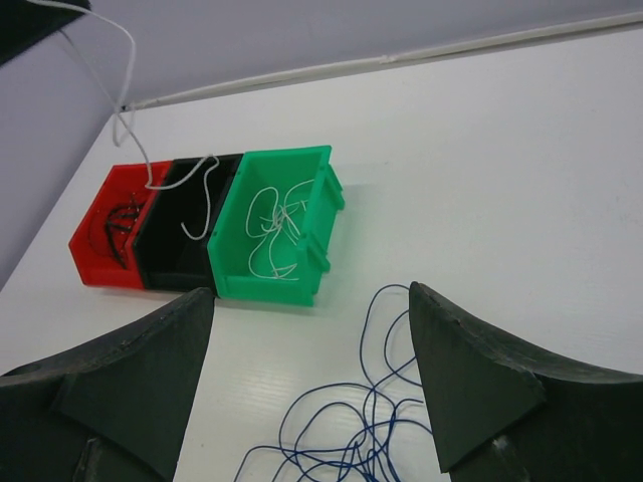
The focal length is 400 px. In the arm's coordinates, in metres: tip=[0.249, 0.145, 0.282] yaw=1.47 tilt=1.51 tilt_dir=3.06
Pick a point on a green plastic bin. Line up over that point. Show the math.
Green plastic bin: pixel (315, 201)
Spot straight below the gripper: (425, 429)
Offset right in the image ≈ -0.068 m
Offset up in the image ≈ 0.213 m
Image right, in the arm's axes = (cos(yaw), sin(yaw)) = (cos(1.47), sin(1.47)) = (0.101, 0.995)
Image up, in the arm's axes = (-sin(yaw), cos(yaw)) = (-0.995, 0.101)
Move = offset right × image right + offset up × image up = -0.068 × (0.101, 0.995) + 0.213 × (-0.995, 0.101) = (-0.219, -0.046) m
New position = tip + move = (0.249, 0.145) + (-0.219, -0.046) = (0.030, 0.099) m
Distance to move = √((-0.219)² + (-0.046)²) = 0.224 m
Already lined up (within 0.02 m)? 0.224 ≥ 0.02, so no
